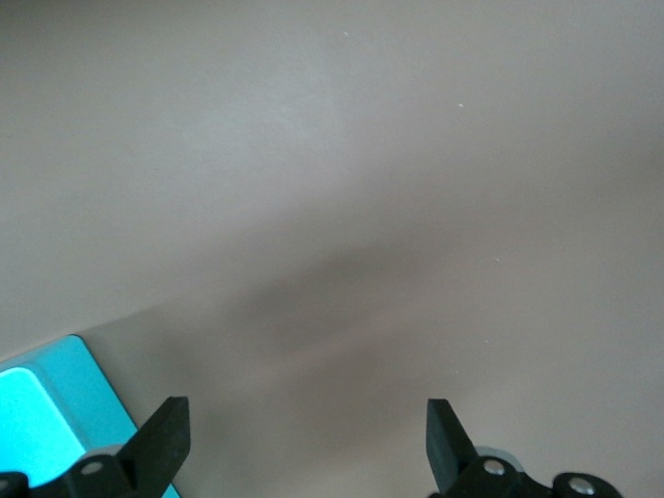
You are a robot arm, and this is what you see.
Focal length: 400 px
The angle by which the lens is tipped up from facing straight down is 12 degrees.
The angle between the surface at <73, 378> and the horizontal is 84 degrees.
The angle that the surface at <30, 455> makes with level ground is 1 degree.
